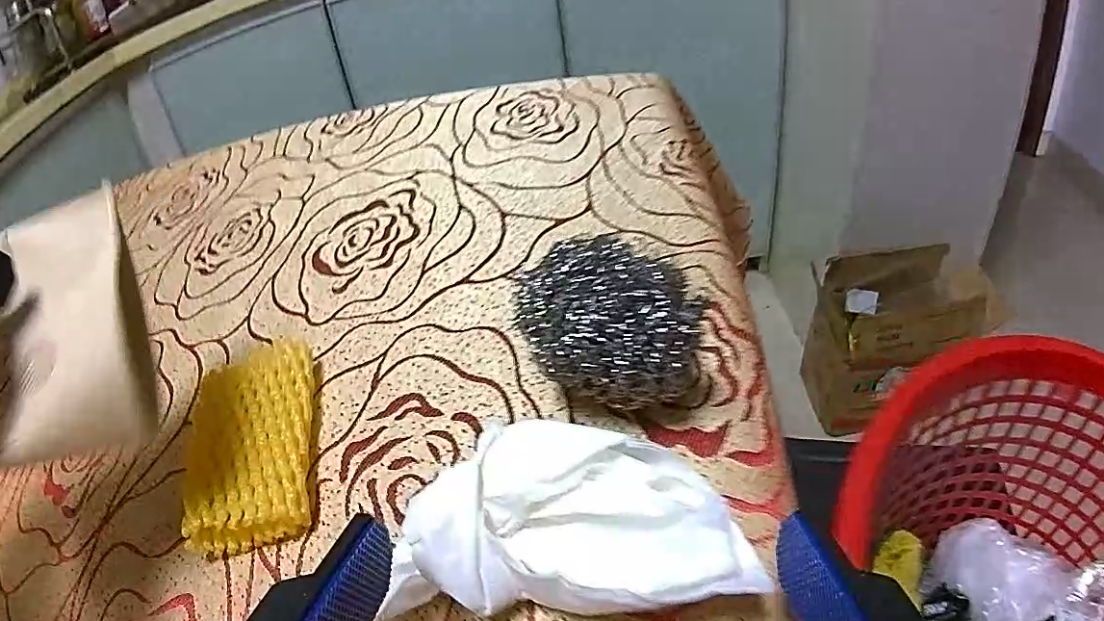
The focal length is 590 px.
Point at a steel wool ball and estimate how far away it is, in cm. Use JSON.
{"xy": [613, 324], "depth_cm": 15.6}
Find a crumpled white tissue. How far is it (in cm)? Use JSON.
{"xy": [579, 527], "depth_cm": 12.9}
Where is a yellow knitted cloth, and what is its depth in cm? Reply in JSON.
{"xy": [252, 450], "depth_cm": 16.9}
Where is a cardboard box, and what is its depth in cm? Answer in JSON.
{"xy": [887, 334], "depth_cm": 80.4}
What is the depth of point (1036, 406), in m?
0.20
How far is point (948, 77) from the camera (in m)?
0.65
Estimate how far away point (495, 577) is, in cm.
13.0
